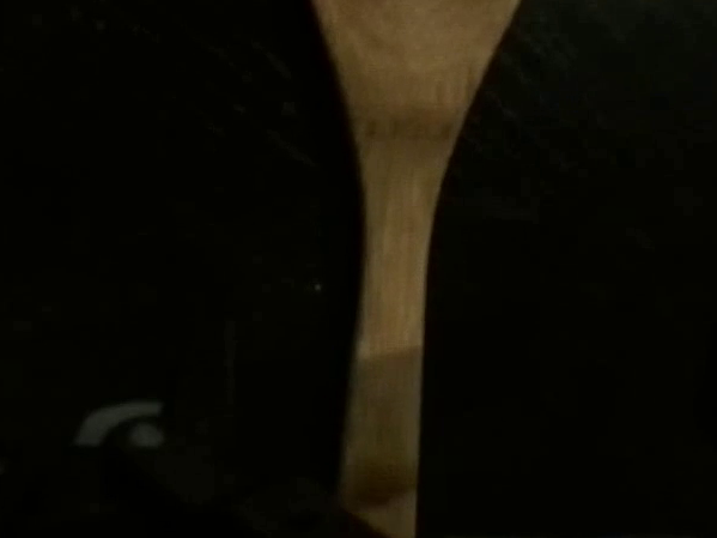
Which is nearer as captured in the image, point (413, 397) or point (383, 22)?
point (383, 22)

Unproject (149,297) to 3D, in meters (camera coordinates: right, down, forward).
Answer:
(-0.040, 0.006, 0.166)

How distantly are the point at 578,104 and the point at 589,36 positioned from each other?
0.013 meters

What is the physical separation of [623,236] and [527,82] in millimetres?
42

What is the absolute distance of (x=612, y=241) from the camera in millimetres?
189

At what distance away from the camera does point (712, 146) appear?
186 millimetres

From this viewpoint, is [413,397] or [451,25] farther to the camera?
[413,397]

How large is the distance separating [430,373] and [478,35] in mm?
72

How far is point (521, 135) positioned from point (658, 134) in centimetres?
3.0

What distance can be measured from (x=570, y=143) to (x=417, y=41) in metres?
0.041

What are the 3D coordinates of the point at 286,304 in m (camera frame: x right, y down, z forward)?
(-0.014, 0.007, 0.174)

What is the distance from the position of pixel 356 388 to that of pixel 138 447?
73 mm

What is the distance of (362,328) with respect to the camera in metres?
0.173

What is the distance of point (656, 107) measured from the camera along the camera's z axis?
0.179 metres

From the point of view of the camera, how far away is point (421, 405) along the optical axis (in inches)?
7.57

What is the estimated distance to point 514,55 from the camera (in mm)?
167

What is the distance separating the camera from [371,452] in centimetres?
18.1

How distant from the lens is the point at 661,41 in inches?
6.84

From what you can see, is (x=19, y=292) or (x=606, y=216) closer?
(x=19, y=292)

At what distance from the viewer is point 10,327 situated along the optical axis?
161mm

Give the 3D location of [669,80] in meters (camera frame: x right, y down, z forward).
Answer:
(0.061, -0.037, 0.178)
